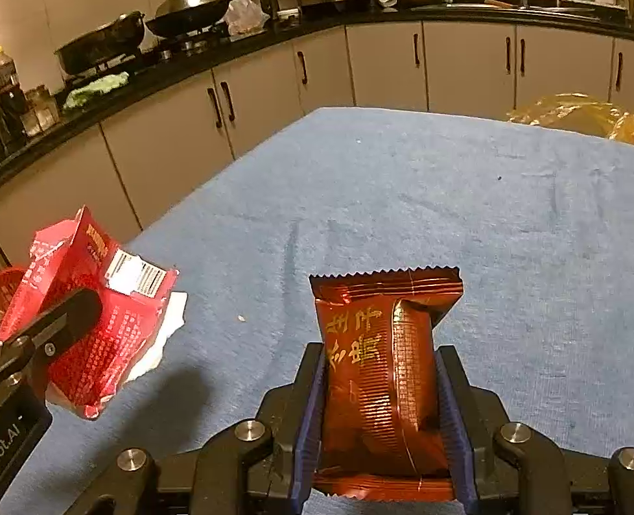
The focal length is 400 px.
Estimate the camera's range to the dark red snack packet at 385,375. 0.097 m.
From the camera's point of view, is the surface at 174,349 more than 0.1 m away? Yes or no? yes
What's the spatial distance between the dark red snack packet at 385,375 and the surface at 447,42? approx 1.508 m
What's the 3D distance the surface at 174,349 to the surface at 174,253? It comes to 0.107 m.
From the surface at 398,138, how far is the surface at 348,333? Around 0.349 m.
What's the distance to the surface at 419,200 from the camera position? 0.311 m from the camera.
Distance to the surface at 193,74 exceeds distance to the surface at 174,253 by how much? About 0.664 m.
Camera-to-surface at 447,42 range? Depth: 1.269 m.
